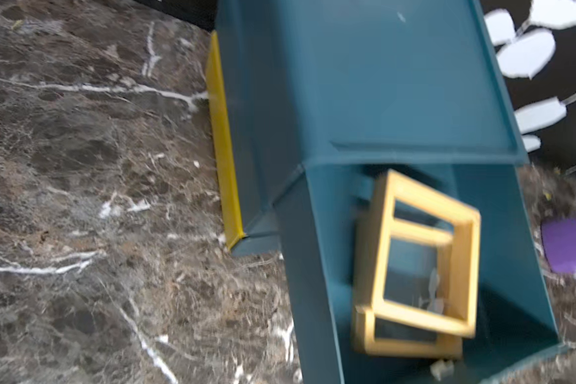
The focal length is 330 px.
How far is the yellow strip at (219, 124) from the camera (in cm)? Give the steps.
Physical span ≈ 20.0 cm
Opposite edges: (209, 51), (236, 243)
Span in the image = √((236 - 209)² + (243 - 51)²) = 194 px
Depth = focal length × physical span / span in the image = 330 × 20.0 / 194 = 34.0 cm
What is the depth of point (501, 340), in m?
0.271
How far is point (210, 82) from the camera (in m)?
0.358
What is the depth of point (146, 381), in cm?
30.1
